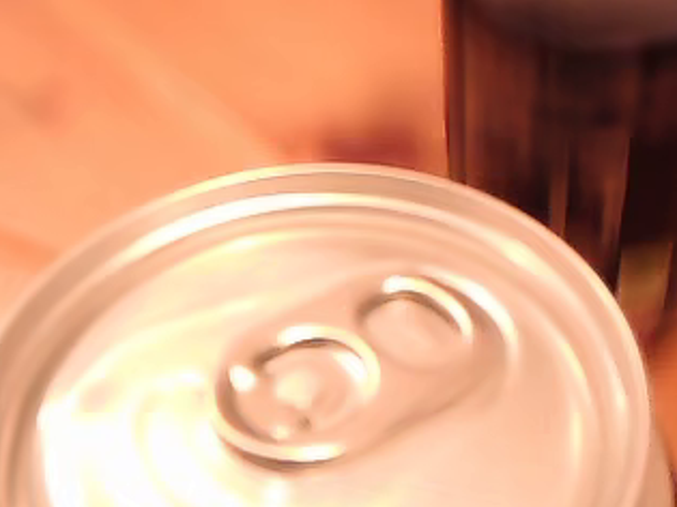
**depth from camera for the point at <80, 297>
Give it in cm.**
8.6

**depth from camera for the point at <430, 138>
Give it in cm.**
31.2

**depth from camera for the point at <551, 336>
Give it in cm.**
7.8

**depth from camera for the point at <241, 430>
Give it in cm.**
7.1

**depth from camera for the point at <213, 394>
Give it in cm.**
7.3

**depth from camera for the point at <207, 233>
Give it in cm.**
9.0

